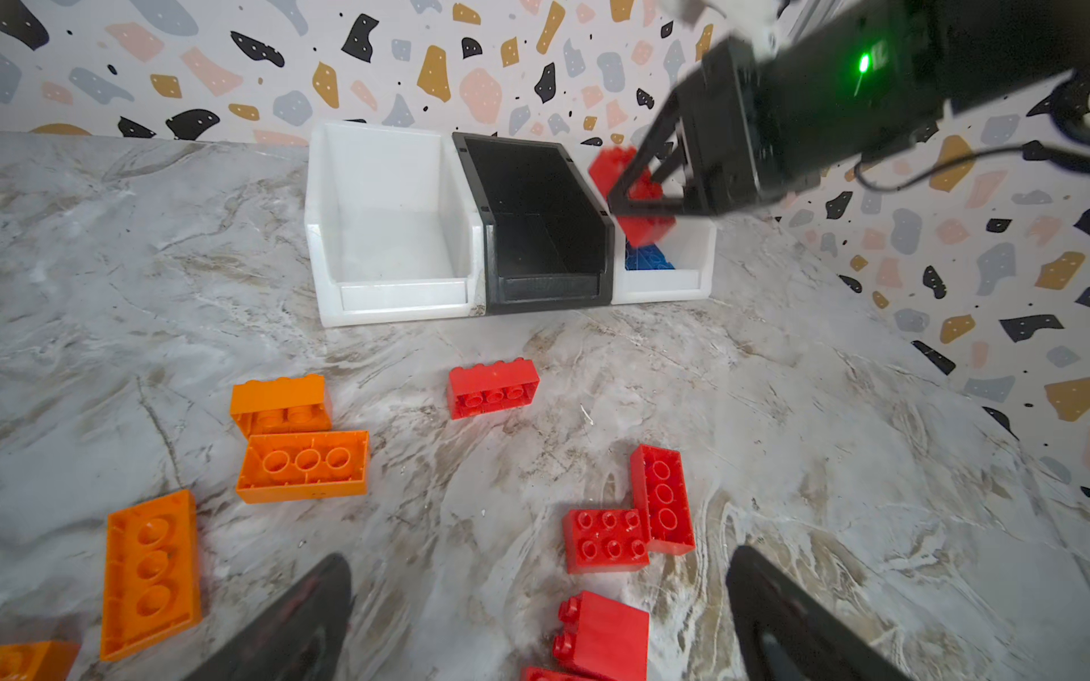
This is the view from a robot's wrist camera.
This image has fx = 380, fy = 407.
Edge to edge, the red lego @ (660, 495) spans 3.8 centimeters.
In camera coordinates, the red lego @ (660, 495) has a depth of 27.0 centimeters.
